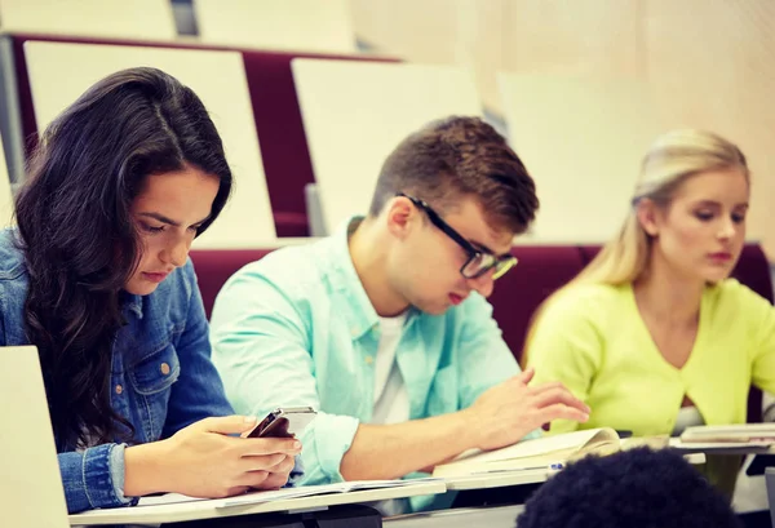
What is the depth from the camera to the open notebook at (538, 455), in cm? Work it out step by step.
Edges: (432, 474), (623, 439)
Real size across the line of sight ≈ 21.3 cm
Size in pixels = √((623 - 432)² + (474 - 439)²) = 194 px
Focal length ≈ 1780 px
Distance = focal length · real size / size in pixels = 1780 · 21.3 / 194 = 195.4 cm
